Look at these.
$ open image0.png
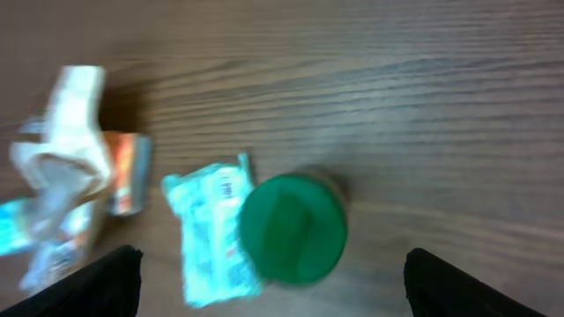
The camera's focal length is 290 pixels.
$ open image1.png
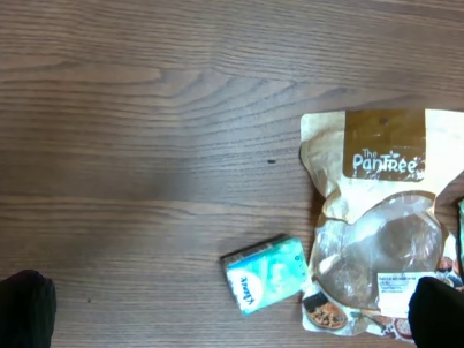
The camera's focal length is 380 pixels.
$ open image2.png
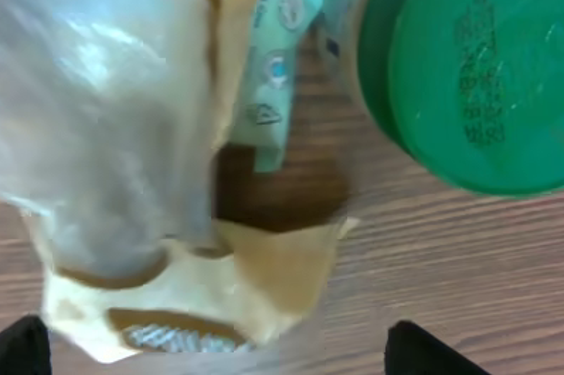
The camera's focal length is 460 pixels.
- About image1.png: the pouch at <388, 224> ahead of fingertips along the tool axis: 21.8 centimeters.
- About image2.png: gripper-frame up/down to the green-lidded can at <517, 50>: Up by 5.6 centimeters.
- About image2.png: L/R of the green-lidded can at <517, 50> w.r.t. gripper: Right.
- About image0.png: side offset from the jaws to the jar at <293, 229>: Right by 0.8 centimeters.
